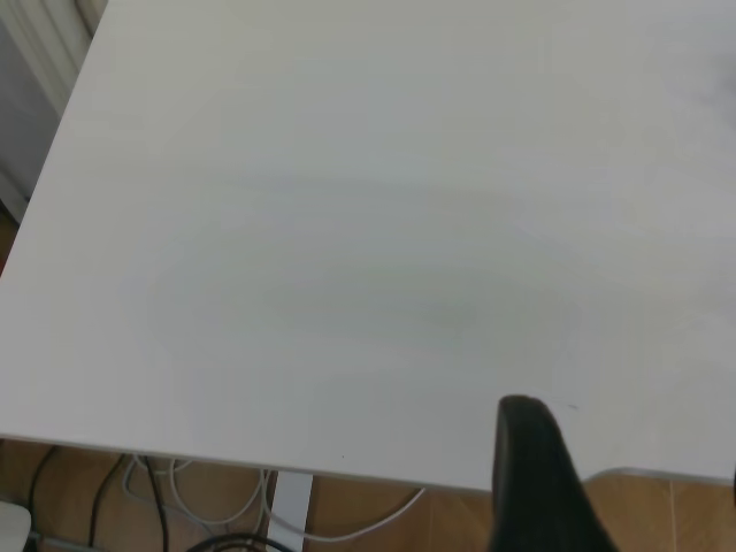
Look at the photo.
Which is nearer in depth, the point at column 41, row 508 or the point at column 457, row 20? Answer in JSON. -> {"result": "point at column 457, row 20"}
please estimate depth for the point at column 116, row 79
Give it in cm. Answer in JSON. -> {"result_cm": 61.1}
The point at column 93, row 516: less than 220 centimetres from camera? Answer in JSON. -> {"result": true}
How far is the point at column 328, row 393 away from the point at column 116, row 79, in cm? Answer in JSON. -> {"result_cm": 34.0}
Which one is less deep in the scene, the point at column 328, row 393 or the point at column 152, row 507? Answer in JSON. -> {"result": "point at column 328, row 393"}
